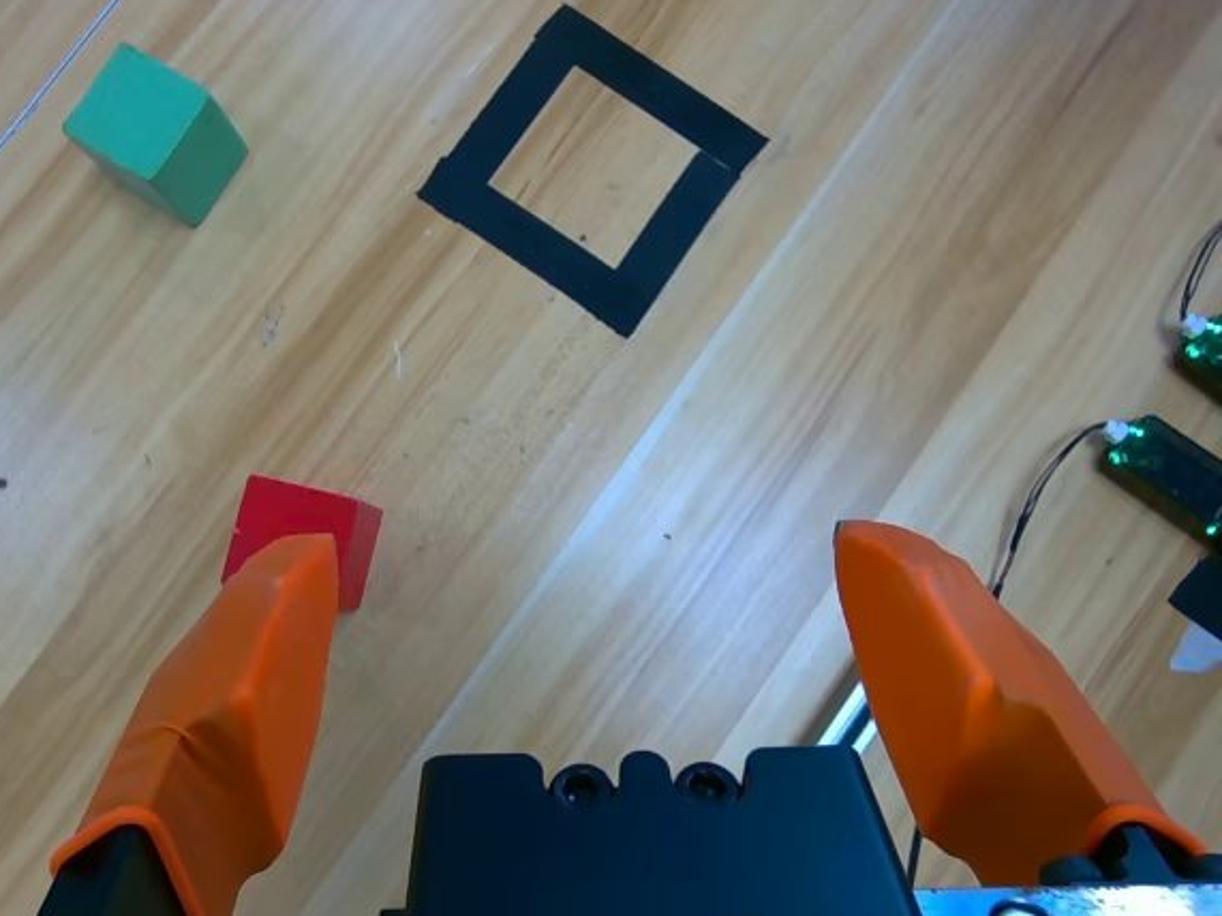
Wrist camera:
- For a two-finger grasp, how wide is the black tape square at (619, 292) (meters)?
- A grasp on the black tape square at (619, 292) requires a jaw opening of about 0.10 m.
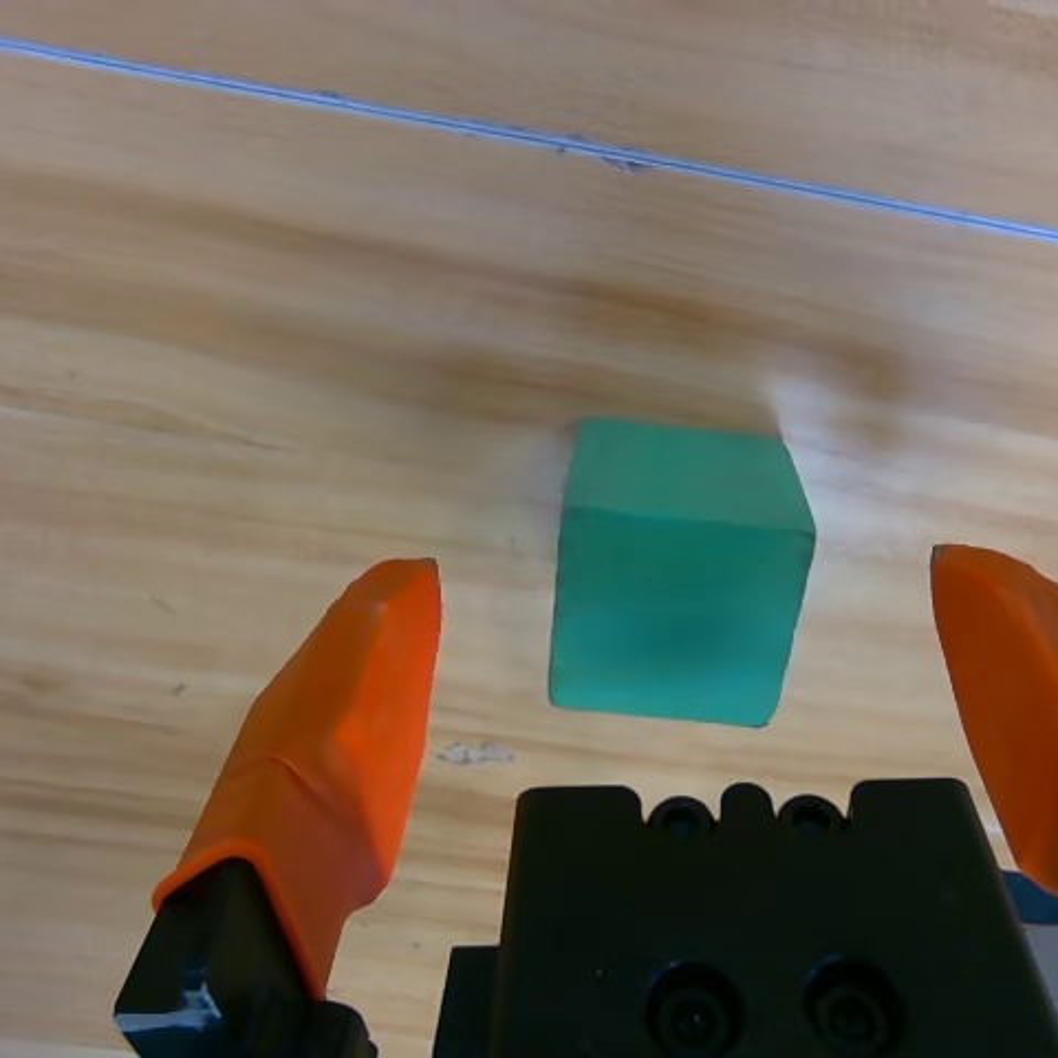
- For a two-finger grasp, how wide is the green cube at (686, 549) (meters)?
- A grasp on the green cube at (686, 549) requires a jaw opening of about 0.04 m.
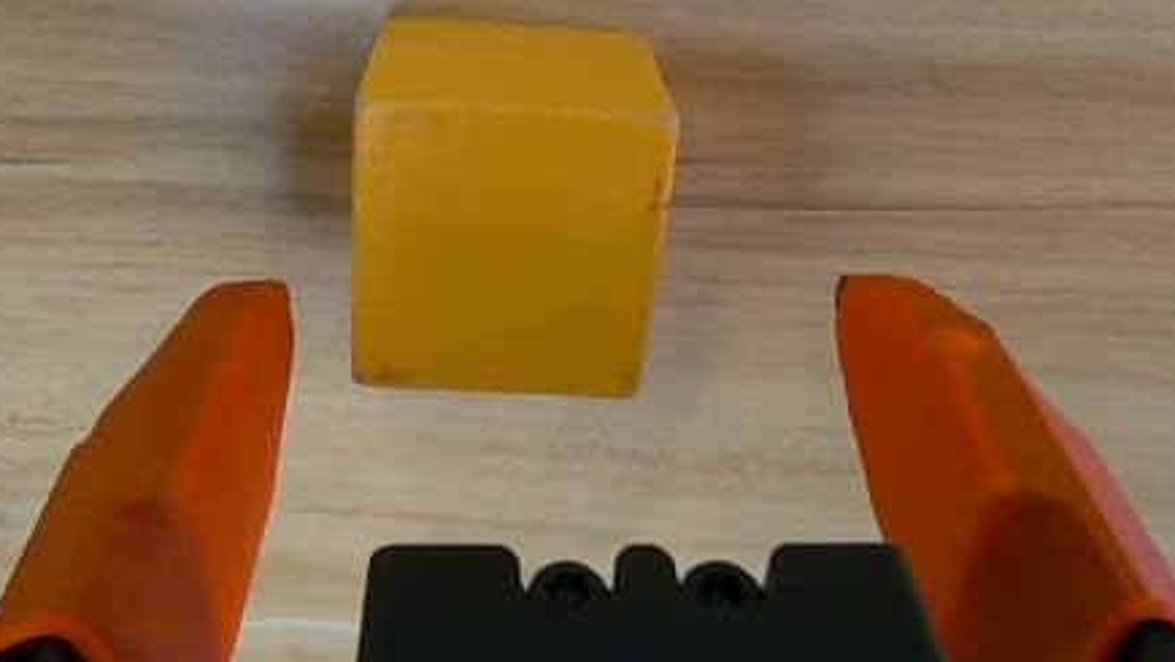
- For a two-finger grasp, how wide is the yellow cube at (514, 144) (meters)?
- A grasp on the yellow cube at (514, 144) requires a jaw opening of about 0.04 m.
